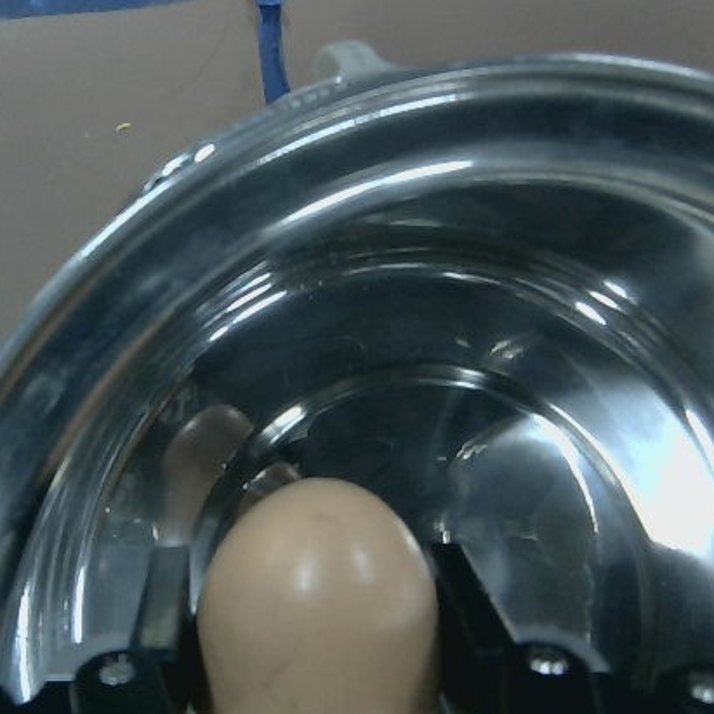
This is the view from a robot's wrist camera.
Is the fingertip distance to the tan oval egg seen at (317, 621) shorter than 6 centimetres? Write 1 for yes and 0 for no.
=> 1
